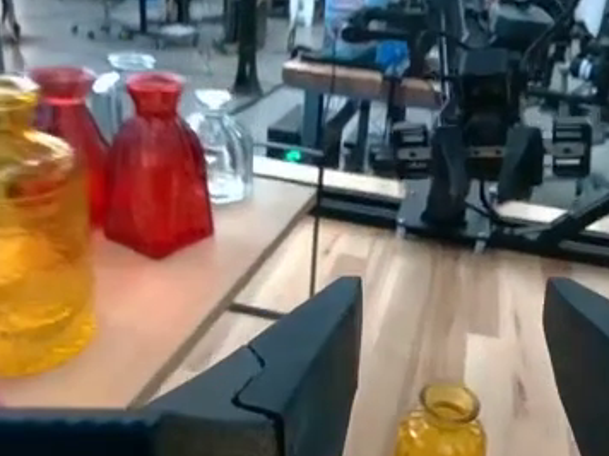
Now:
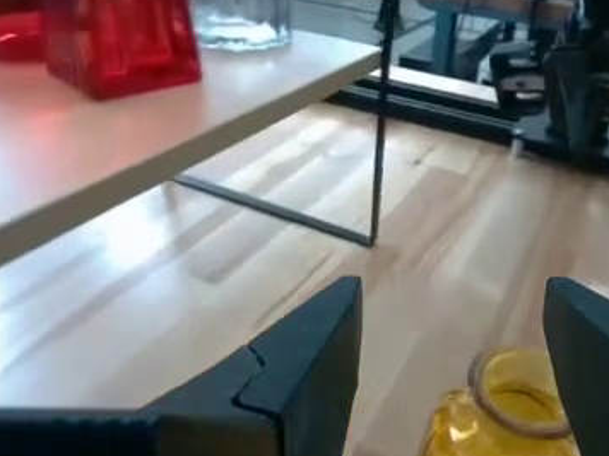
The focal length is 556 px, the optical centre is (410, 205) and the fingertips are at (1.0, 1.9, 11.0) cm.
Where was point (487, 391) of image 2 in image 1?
[431, 405]
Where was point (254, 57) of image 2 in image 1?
[234, 205]
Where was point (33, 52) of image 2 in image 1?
[94, 223]
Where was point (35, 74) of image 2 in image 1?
[99, 239]
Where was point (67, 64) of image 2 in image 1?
[127, 234]
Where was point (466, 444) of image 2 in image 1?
[422, 436]
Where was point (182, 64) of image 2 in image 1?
[205, 226]
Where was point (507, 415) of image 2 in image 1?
[442, 415]
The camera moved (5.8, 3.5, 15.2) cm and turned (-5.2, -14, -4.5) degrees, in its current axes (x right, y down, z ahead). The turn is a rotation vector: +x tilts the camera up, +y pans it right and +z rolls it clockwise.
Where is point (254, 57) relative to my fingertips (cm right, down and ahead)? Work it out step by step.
Match in image 1: (234, 205)
Lens distortion: small
Corrected for the turn = (234, 205) rotated by (5.2, 14, 4.5) degrees = (377, 147)
Shift in x = 377 - 254 = 123 px
Pixels from centre = 377 - 410 = -33 px
Depth = (focal length * move right - pixels from centre * move ahead) / shift = (556 * 5.8 - (-33) * 15.2) / 123 = (3224.8 - (-501.6)) / 123 = 3726.4 / 123 = 30.3 cm
Right of the camera = (x - centre x) * depth / focal length = (254 - 410) * 30.3 / 556 = -8.5 cm
Down from the camera = (y - centre y) * depth / focal length = (57 - 205) * 30.3 / 556 = -8.1 cm
Offset = (right, down, depth) - fingertips = (-8.5, -8.1, 30.3) - (1.0, 1.9, 11.0) = (-9.5, -10.0, 19.3) cm
Between the fingers? no
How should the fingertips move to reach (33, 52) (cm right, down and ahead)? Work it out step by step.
Match in image 1: (94, 223)
Lens distortion: small
Corrected for the turn = (94, 223) rotated by (5.2, 14, 4.5) degrees = (255, 156)
Shift in x = 255 - 33 = 222 px
Pixels from centre = 255 - 410 = -155 px
Depth = (focal length * move right - pixels from centre * move ahead) / shift = (556 * 5.8 - (-155) * 15.2) / 222 = (3224.8 - (-2356)) / 222 = 5580.8 / 222 = 25.1 cm
Right of the camera ≈ -17.3 cm
Down from the camera ≈ -7.1 cm
Offset = (right, down, depth) - fingertips = (-17.3, -7.1, 25.1) - (1.0, 1.9, 11.0) = (-18.3, -9.0, 14.1) cm
Between the fingers? no
